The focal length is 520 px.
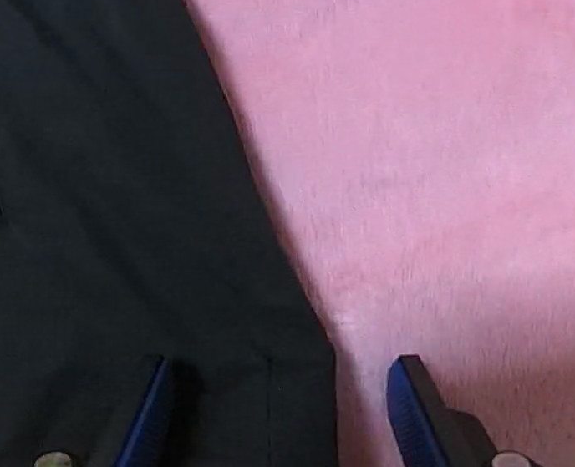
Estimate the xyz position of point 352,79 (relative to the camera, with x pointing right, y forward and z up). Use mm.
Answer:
(19, 142, 44)

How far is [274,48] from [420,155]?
0.056 meters

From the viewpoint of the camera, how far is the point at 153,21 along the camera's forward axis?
0.151 meters

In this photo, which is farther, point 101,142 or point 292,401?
point 101,142

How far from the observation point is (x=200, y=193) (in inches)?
5.11

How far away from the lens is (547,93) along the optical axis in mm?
133

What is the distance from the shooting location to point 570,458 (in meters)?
0.102

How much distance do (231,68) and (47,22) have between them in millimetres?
79

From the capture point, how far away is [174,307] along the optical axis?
12.2cm

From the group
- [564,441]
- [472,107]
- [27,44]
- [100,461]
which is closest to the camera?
[100,461]

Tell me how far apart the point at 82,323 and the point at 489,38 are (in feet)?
0.473

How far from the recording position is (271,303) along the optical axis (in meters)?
0.119

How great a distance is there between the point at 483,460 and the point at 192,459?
0.065 m

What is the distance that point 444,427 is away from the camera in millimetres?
86

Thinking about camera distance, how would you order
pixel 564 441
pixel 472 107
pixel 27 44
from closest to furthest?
pixel 564 441 → pixel 472 107 → pixel 27 44

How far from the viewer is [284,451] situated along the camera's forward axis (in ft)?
0.353

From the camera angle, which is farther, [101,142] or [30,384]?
[101,142]

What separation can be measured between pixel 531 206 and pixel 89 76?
0.138 m

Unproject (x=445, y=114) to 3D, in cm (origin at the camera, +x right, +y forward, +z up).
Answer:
(4.4, 13.5, 3.3)

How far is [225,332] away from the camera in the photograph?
119 millimetres

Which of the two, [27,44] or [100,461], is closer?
[100,461]

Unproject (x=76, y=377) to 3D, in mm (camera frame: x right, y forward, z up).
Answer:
(-55, 122, -37)

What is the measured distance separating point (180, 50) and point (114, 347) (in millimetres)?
88
